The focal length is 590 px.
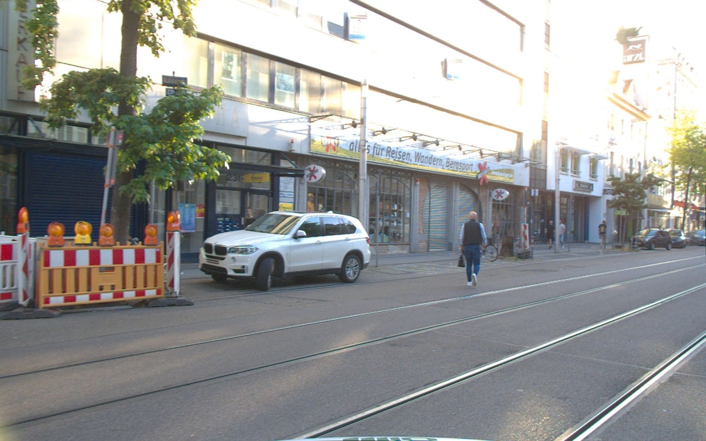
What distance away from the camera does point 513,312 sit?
10.9 meters

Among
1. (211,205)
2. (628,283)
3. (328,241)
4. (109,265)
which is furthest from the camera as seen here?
(211,205)

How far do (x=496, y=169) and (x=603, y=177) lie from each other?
1957 centimetres

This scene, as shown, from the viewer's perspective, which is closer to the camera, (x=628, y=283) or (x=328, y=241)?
(x=328, y=241)

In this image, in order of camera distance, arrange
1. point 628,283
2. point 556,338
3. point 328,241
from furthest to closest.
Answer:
point 628,283, point 328,241, point 556,338

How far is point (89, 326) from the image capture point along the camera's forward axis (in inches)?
358

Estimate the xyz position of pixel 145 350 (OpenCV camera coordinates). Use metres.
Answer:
(-2.59, 1.54, 7.19)

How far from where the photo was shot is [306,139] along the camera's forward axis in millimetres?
21289

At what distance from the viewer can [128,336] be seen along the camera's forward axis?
323 inches

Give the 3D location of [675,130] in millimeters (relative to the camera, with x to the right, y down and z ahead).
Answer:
(27972, -7258, 52476)

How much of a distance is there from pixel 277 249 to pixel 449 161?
16.7 metres

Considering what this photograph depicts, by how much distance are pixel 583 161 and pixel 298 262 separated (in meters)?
35.6

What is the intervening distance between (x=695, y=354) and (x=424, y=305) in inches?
196

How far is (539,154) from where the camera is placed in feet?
130

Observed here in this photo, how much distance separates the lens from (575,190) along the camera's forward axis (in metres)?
42.8

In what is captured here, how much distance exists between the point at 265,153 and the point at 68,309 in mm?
11299

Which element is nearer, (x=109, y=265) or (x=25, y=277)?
(x=25, y=277)

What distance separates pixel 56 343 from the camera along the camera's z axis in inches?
301

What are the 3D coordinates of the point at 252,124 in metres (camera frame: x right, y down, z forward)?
(-3.46, -2.89, 19.34)

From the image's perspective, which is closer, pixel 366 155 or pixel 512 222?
pixel 366 155

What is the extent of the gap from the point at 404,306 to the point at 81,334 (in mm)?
5655

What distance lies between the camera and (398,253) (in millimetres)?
26788

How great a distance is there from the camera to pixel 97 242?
52.3ft
